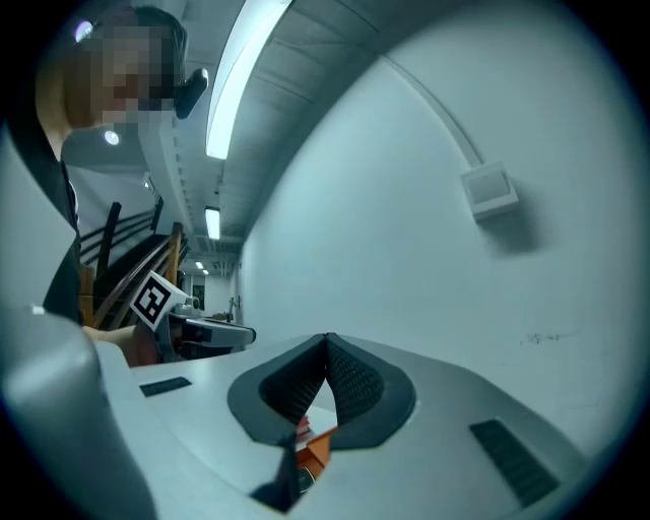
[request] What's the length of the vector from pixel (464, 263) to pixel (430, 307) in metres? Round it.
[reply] 0.12
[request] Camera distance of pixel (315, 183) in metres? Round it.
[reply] 0.73
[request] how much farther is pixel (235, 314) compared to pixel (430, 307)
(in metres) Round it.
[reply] 3.02
